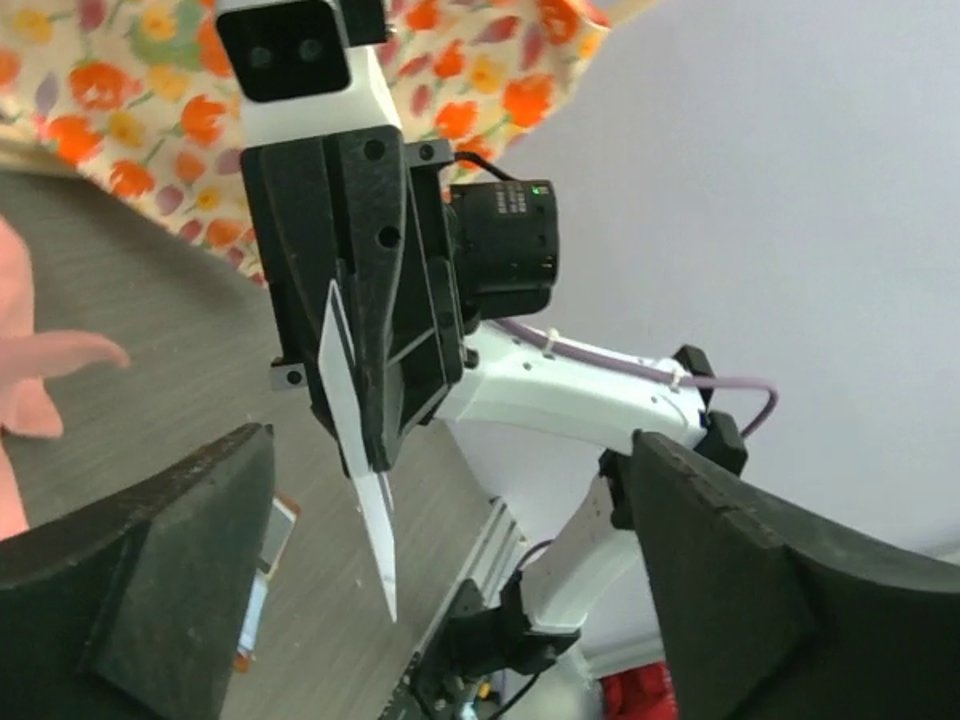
can u tell if the white end card located at (335, 340) is left or right of gripper Answer: left
